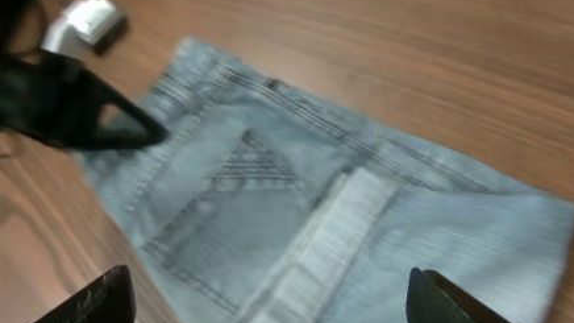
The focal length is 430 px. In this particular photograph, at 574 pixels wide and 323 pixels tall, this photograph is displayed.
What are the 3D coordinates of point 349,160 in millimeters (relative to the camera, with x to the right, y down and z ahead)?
(57, -2, 392)

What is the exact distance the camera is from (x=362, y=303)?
1.135 ft

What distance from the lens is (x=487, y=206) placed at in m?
0.334

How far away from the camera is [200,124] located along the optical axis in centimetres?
46.3

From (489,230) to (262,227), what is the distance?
0.619 ft

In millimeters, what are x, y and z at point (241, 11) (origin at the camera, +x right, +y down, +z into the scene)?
(-55, -183, 507)

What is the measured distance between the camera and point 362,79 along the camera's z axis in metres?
0.417

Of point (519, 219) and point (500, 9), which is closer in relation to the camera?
point (519, 219)

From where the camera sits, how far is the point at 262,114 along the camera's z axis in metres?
0.443

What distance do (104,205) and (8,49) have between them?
190mm

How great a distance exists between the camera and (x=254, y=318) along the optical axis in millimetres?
372

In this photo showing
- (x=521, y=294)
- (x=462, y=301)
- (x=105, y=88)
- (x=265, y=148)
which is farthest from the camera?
(x=265, y=148)

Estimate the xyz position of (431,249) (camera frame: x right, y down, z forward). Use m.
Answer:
(0.112, 0.068, 0.340)

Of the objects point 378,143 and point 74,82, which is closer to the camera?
point 74,82

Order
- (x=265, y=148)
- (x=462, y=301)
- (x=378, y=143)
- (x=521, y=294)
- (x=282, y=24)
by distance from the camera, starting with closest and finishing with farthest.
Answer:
(x=462, y=301), (x=521, y=294), (x=378, y=143), (x=265, y=148), (x=282, y=24)

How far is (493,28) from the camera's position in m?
0.388

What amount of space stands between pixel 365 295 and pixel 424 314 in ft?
0.891

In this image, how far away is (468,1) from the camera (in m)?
0.406

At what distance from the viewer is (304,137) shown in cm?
41.6

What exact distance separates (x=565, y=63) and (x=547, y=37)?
0.030 m

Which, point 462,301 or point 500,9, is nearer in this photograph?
point 462,301

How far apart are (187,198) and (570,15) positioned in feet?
1.285

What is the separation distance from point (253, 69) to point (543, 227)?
30.9 centimetres
